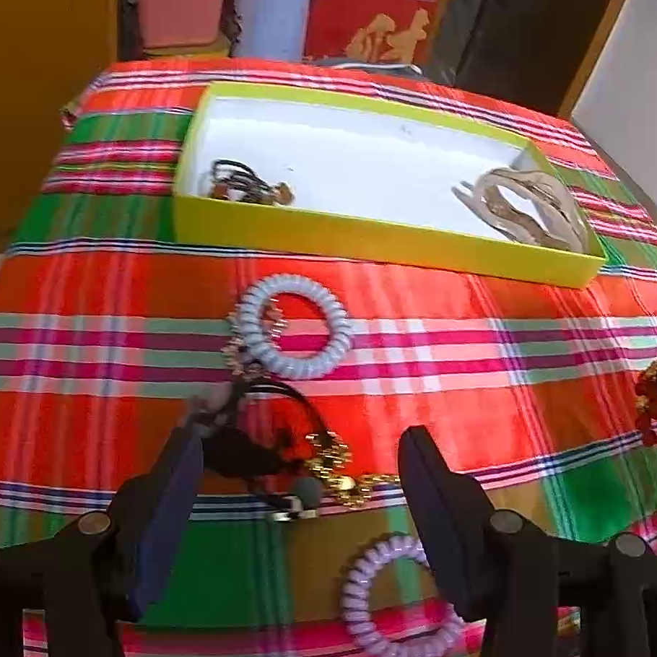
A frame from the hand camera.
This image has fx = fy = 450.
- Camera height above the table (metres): 0.174
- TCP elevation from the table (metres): 0.050
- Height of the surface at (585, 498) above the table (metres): 0.000
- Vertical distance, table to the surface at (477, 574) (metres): 0.101
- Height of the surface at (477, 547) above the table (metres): 0.099
